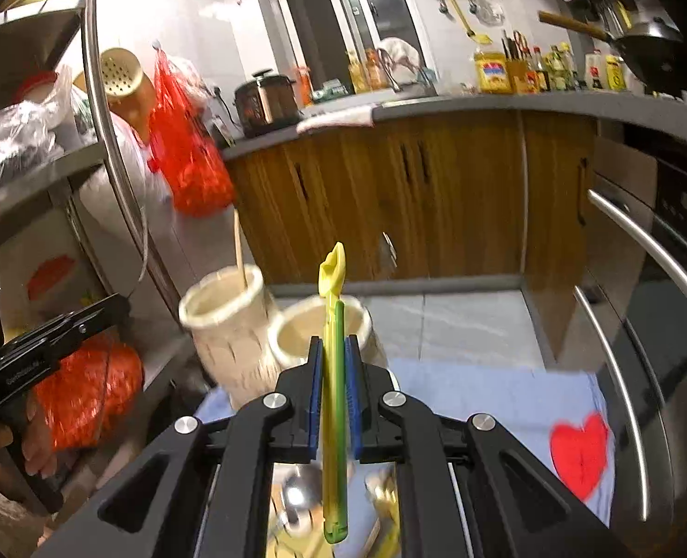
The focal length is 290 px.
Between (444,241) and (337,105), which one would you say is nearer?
(444,241)

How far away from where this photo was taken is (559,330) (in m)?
0.628

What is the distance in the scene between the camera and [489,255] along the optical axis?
1.032m

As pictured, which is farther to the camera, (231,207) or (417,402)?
(231,207)

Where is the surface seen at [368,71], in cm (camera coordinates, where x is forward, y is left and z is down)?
(123.2, -14.7, -111.0)

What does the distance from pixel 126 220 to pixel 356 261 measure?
92.4cm

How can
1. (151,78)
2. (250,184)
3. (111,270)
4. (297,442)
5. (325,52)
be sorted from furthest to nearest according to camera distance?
(325,52) > (250,184) > (151,78) > (111,270) > (297,442)

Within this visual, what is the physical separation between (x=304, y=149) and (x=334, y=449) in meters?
1.059

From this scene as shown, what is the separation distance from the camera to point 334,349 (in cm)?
11.4

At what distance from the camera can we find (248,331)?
0.214 meters

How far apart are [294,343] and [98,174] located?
57.2 cm

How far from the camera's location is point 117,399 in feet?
1.106

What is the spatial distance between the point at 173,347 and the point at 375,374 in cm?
56.1

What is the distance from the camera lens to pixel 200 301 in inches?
9.60

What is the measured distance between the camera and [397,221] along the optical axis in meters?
1.062

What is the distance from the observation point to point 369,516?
0.572ft

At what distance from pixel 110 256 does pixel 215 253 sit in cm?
50.4

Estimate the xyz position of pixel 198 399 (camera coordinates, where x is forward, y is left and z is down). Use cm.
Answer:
(70.7, 42.0, 35.4)

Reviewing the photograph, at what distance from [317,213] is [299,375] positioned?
1079 mm

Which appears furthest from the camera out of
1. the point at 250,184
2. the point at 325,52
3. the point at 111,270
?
the point at 325,52

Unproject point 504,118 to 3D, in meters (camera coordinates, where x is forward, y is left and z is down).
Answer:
(0.737, -0.547, -0.532)

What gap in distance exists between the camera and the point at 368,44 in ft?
3.968

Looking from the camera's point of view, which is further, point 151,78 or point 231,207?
point 231,207
